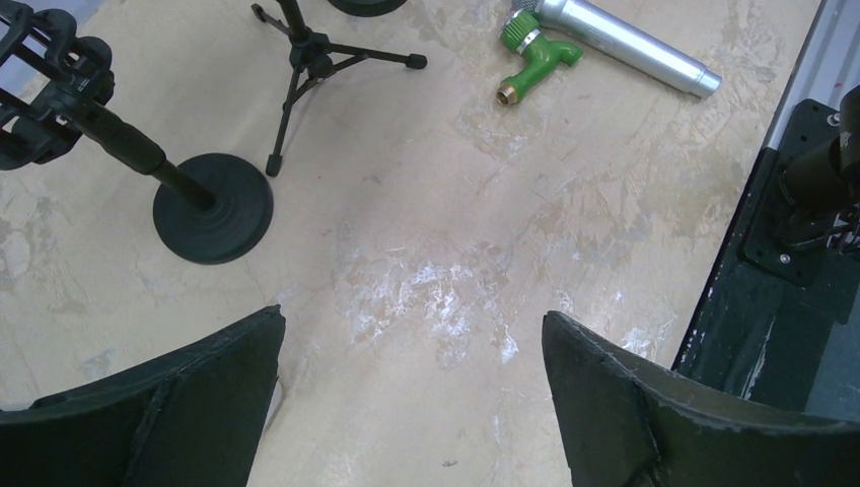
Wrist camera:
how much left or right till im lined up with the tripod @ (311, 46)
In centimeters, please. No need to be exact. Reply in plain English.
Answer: Relative to the jaws, the side-to-side position of the tripod @ (311, 46) is 10 cm left.
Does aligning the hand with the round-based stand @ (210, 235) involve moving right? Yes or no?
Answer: No
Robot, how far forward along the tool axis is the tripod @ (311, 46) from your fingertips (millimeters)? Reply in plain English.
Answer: Moving straight along its axis, the tool tip reaches the level of the tripod @ (311, 46) after 319 mm.
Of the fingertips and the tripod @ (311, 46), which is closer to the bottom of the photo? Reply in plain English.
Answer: The fingertips are nearer the bottom of the photo than the tripod @ (311, 46).
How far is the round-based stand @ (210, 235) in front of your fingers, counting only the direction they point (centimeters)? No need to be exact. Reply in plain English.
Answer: The approach depth from the fingertips to the round-based stand @ (210, 235) is about 20 cm.
